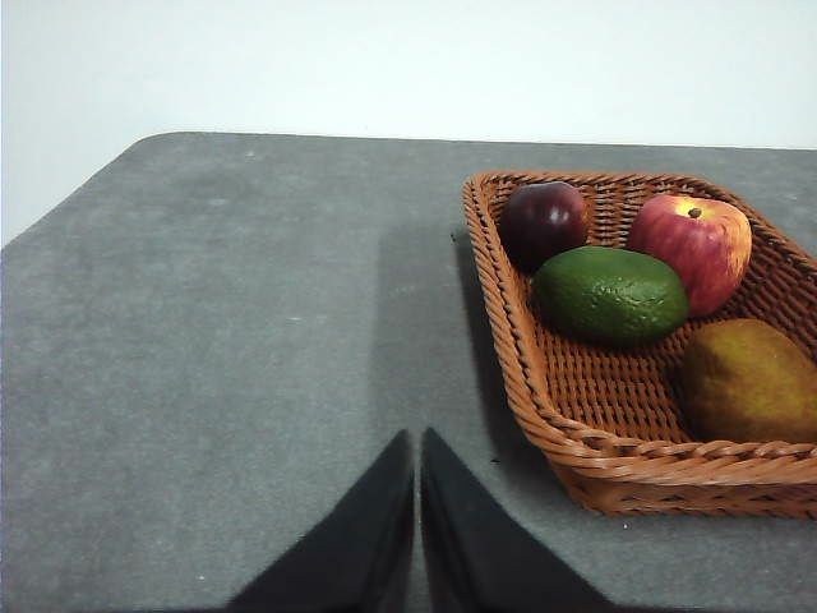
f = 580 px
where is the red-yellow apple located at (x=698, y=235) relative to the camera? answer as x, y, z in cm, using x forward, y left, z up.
(33.3, -16.0, 4.1)
